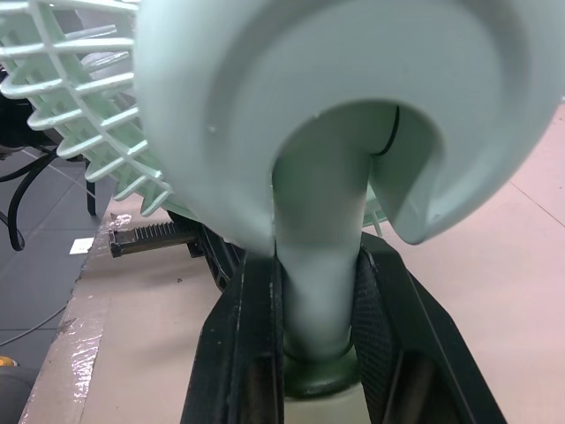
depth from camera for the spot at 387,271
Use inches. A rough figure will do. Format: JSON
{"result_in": 3}
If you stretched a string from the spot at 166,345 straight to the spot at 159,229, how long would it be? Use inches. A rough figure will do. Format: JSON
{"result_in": 3}
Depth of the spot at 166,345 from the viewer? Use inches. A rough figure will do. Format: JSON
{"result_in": 8}
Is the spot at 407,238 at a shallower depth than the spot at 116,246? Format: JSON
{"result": true}
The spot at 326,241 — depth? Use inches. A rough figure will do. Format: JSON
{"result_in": 3}
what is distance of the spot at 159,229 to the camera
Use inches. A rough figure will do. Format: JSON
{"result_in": 8}
